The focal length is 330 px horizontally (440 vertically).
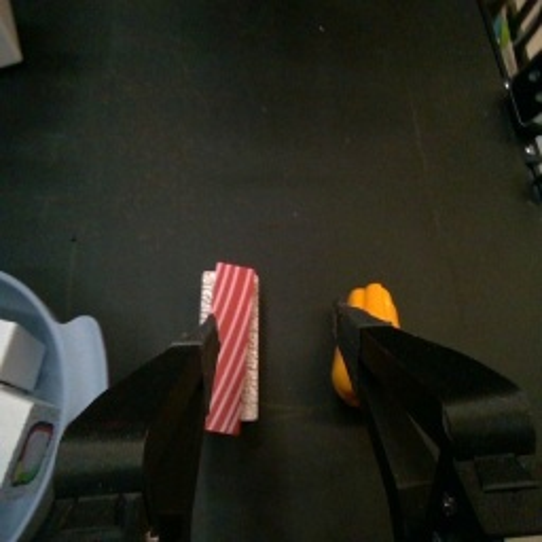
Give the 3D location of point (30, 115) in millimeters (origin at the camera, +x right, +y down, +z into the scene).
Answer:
(-161, -79, 219)

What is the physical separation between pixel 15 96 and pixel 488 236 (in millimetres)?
335

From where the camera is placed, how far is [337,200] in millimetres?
229

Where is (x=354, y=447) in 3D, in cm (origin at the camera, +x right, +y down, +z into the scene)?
(4.9, 7.7, 19.5)

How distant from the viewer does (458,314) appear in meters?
0.220

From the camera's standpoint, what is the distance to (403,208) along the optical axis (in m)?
0.233

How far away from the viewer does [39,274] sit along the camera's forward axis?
0.197 metres

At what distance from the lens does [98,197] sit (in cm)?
21.2

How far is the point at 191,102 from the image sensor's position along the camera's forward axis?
0.235 m

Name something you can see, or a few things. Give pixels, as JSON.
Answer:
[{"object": "squash", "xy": [373, 301]}]

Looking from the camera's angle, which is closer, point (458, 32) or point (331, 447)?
point (331, 447)

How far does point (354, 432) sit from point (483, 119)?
0.211 meters

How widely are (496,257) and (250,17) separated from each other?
0.745ft

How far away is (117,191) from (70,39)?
100 millimetres

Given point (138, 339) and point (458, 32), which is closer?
point (138, 339)

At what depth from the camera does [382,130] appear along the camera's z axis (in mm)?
246

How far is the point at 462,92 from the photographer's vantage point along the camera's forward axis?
26.3cm
